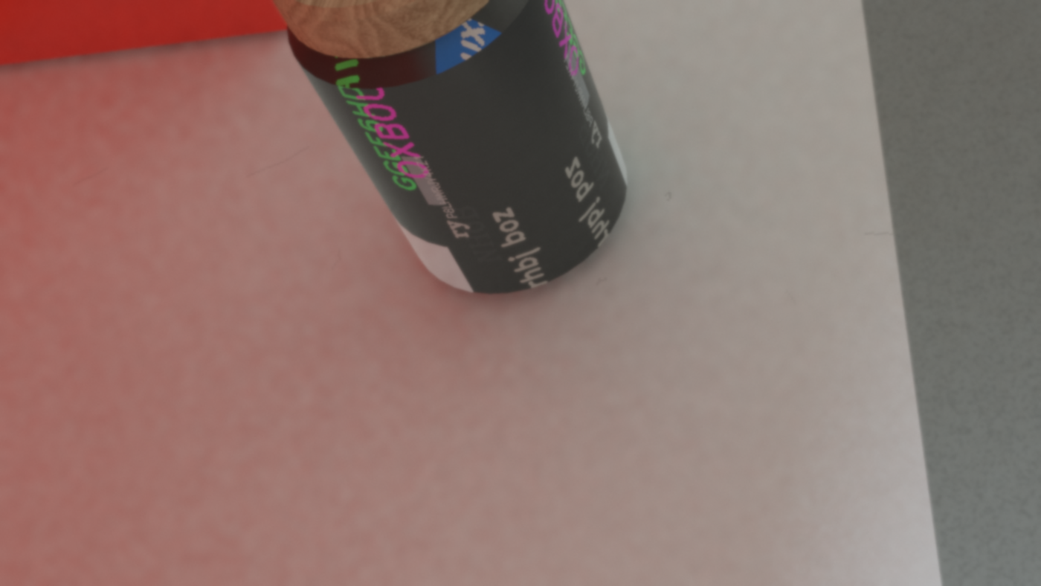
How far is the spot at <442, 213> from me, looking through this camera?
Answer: It's about 31.4cm away.
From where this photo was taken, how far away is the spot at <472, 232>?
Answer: Estimated at 31.8cm.
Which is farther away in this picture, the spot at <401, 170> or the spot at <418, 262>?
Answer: The spot at <418, 262> is farther.
